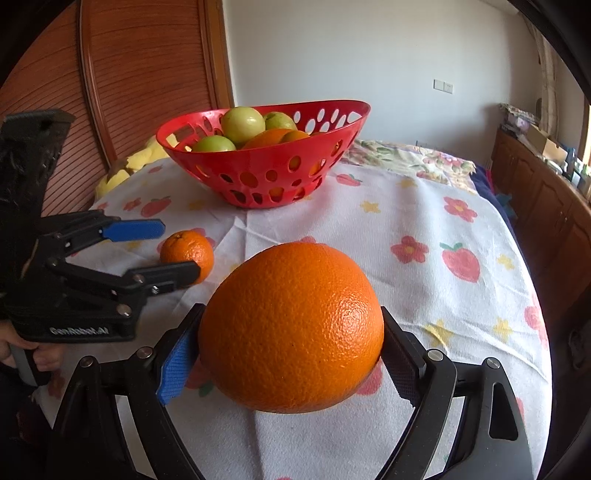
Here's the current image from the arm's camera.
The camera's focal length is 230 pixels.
Compared with the surface at (178, 379), the small orange at pixel (187, 253) is farther from the lens by 8.7 cm.
Relative to the camera, the red perforated basket at pixel (259, 174) sits at a depth of 17.9 cm.
Looking at the surface at (210, 120) and the surface at (204, 423), the camera sits closer to the surface at (204, 423).
The distance between the lens and the surface at (456, 168) is 91.3 cm.
Measured from the camera, the surface at (400, 178) is 28.7 cm away.
